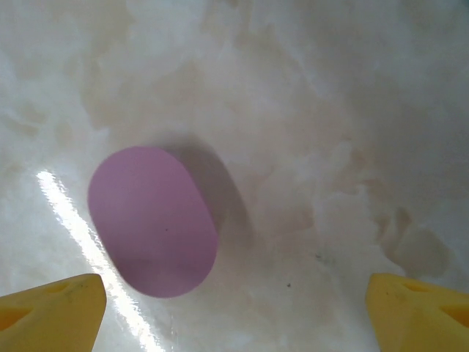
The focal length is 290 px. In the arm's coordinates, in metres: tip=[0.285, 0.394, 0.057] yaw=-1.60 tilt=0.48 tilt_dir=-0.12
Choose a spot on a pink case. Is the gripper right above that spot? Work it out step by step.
Pink case: at (152, 220)
Spot straight below the gripper: (231, 257)
Error right in the picture ≈ -0.031 m
Error up in the picture ≈ 0.020 m
Picture right, in the arm's axes = (cos(yaw), sin(yaw)) = (cos(-1.60), sin(-1.60)) = (-0.029, -1.000)
Picture up, in the arm's axes = (-sin(yaw), cos(yaw)) = (1.000, -0.029)
Move = error right × picture right + error up × picture up = -0.031 × (-0.029, -1.000) + 0.020 × (1.000, -0.029) = (0.021, 0.030) m
New position = tip + move = (0.285, 0.394) + (0.021, 0.030) = (0.306, 0.424) m
Distance to move = √(0.021² + 0.030²) = 0.037 m
Lined up (within 0.02 m)? 0.037 ≥ 0.02, so no
